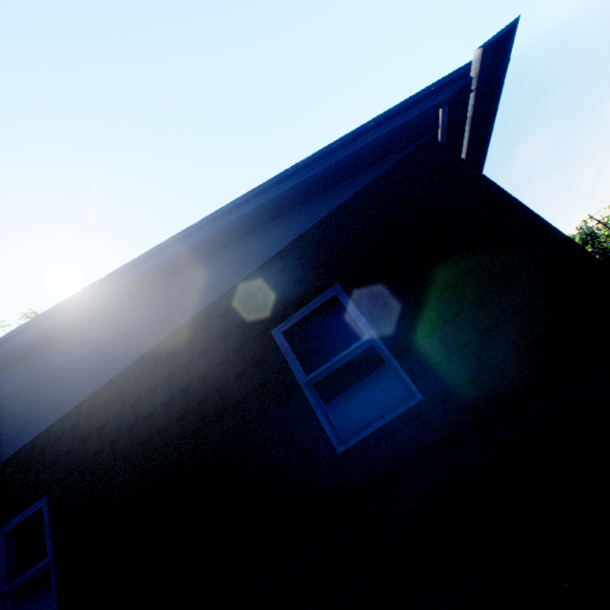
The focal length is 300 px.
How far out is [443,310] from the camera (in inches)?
126

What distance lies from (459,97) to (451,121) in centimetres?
27

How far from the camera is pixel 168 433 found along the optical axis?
12.8ft

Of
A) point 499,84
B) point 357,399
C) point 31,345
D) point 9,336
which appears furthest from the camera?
point 357,399

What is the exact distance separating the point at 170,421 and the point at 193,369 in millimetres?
711

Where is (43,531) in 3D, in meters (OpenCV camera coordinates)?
(-6.44, 5.57, 7.50)

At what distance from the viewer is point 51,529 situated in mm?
4078

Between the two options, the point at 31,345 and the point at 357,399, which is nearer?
the point at 31,345

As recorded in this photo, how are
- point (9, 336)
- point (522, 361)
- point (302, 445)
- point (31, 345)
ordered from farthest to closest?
point (31, 345), point (9, 336), point (302, 445), point (522, 361)

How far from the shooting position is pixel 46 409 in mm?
4836

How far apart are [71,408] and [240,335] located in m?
3.04

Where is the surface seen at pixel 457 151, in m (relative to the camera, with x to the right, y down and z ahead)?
(2.14, -2.15, 4.26)

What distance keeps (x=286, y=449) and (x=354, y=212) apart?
2.99 meters

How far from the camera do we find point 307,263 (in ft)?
13.1

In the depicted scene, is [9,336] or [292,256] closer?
[292,256]

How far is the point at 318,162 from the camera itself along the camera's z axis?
12.4ft

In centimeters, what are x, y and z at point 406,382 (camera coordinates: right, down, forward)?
(103, 79, 310)

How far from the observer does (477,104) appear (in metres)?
3.74

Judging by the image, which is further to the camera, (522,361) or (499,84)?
(499,84)

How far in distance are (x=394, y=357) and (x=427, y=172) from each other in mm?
2353

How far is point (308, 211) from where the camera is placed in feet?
13.9

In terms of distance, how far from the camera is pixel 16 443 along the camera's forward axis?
4.83m

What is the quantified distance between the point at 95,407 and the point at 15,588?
2410 millimetres
